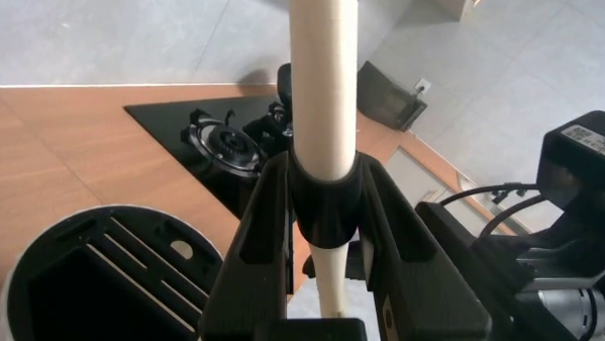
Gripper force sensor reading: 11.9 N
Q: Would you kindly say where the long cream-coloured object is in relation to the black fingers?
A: The long cream-coloured object is between the black fingers.
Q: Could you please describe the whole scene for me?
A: The view is tilted and shows a kitchen area with a wood-toned countertop, a black gas stove and a pale grey tiled wall. In the foreground, black gripper fingers surround a long cream-coloured rod-like object. A round black slotted piece is at the lower left, and dark equipment with cables is on the right.
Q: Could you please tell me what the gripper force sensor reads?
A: 11.9 N
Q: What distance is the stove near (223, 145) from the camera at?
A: 28 inches
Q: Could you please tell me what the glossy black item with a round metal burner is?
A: A gas stove
